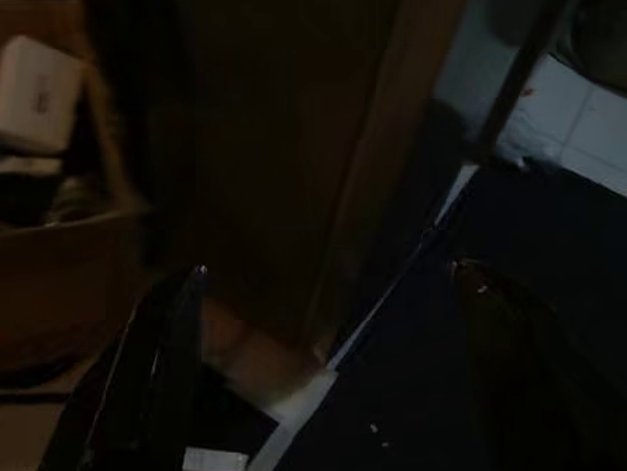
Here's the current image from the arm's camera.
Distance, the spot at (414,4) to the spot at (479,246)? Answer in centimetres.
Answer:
Around 73.0 centimetres.
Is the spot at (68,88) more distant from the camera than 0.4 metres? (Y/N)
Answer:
Y
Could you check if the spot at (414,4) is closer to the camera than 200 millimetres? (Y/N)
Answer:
N
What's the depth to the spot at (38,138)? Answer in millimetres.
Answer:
It's about 492 millimetres away.
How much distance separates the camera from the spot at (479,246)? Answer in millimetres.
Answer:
Estimated at 1124 millimetres.
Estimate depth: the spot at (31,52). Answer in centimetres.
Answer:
49.4 centimetres.
